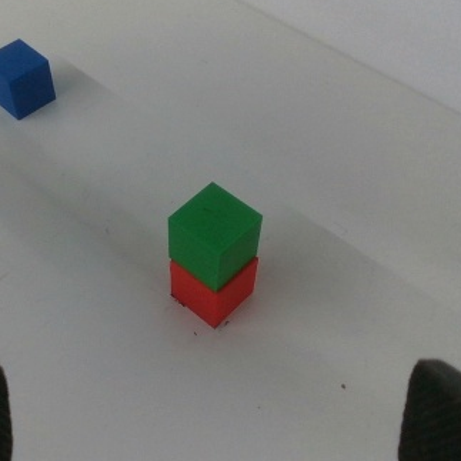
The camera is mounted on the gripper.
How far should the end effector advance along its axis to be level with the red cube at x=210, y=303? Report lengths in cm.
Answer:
Close to 35.6 cm.
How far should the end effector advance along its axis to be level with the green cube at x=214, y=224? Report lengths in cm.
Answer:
Close to 33.4 cm.
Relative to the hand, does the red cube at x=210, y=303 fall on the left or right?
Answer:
Easy: right.
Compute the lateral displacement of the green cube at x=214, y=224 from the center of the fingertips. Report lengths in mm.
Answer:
Should be 23 mm to the right.
